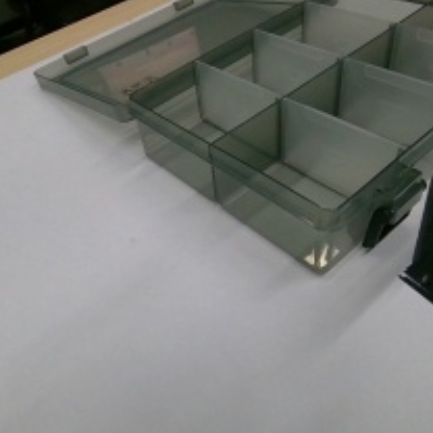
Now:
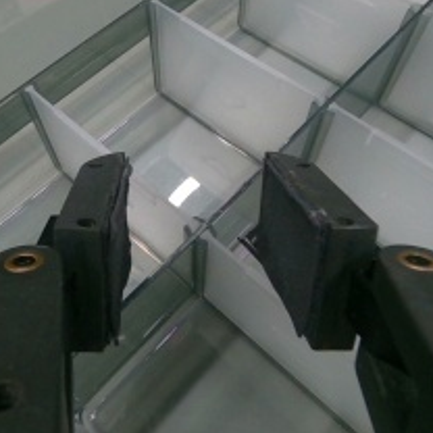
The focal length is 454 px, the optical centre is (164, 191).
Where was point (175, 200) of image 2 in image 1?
hidden
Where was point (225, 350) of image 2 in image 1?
[296, 183]
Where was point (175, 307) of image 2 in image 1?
[269, 163]
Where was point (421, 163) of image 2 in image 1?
[389, 74]
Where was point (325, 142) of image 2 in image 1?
[346, 80]
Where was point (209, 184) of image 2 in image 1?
hidden
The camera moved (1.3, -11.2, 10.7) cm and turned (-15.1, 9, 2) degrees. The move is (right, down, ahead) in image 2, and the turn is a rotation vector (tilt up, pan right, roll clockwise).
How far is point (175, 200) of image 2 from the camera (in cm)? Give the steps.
In image 1: hidden, so can't triangulate
Depth ≈ 15.1 cm
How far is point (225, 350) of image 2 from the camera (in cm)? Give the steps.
In image 1: (296, 183)
Lens distortion: small
Corrected for the turn = (296, 183) rotated by (15.1, -9, -2) degrees = (222, 58)
Shift in y = 58 - 350 = -292 px
Pixels from centre = 58 - 191 = -133 px
Depth = (focal length * move down - pixels from centre * move ahead) / shift = (454 * (-11.2) - (-133) * 10.7) / (-292) = (-5084.8 - (-1423.1)) / (-292) = -3661.7 / (-292) = 12.5 cm
